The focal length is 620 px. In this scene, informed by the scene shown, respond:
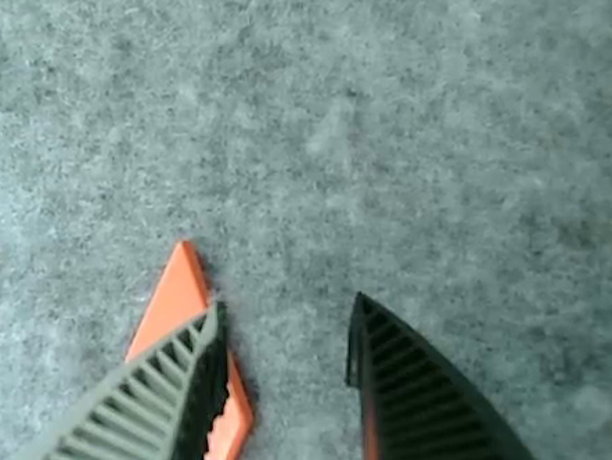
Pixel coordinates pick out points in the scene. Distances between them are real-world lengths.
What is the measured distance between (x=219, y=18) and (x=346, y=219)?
6.3cm

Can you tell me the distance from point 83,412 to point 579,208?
11.7cm

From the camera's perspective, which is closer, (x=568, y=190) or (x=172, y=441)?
(x=172, y=441)

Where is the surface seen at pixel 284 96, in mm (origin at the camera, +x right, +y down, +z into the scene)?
(-6, -34, 162)

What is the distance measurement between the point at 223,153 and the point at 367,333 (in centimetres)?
6.8

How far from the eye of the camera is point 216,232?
16.2 centimetres

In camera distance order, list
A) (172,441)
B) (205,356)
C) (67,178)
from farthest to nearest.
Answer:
(67,178) → (205,356) → (172,441)

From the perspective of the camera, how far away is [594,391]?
0.474 feet

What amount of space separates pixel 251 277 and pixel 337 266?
0.073 feet

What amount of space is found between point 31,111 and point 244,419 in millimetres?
102

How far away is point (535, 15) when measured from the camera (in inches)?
6.06

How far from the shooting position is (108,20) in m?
0.170

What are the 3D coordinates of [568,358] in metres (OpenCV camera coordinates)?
(0.061, 0.030, 0.146)

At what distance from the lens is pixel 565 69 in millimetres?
152

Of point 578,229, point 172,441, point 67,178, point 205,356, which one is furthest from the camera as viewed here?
point 67,178

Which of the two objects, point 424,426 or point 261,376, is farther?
point 261,376

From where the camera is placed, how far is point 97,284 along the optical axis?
0.165 metres

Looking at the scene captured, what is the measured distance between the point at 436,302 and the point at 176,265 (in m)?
0.065

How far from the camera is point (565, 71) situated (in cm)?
15.2

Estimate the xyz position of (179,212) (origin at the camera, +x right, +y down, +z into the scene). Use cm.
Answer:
(-3.3, -0.5, 16.4)

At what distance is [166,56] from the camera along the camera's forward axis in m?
0.167

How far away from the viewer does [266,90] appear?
0.533ft

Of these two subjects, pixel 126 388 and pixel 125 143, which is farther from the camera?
pixel 125 143
